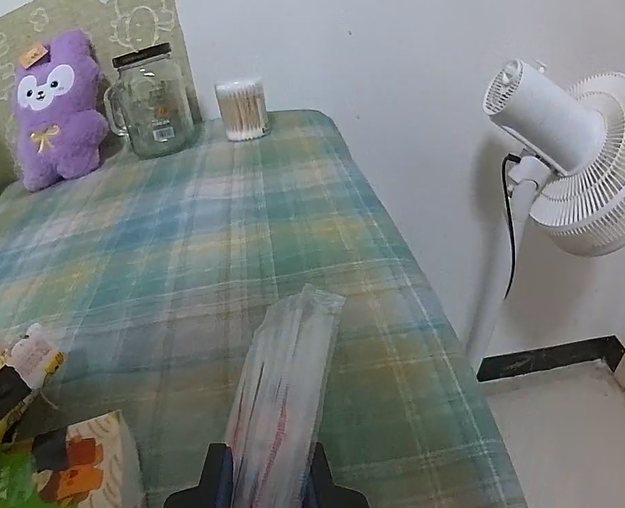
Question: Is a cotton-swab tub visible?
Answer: yes

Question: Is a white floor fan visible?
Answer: yes

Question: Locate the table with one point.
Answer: (x=268, y=238)

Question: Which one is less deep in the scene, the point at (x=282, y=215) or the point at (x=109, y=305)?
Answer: the point at (x=109, y=305)

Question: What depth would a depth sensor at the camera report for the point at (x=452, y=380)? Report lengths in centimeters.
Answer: 17.1 cm

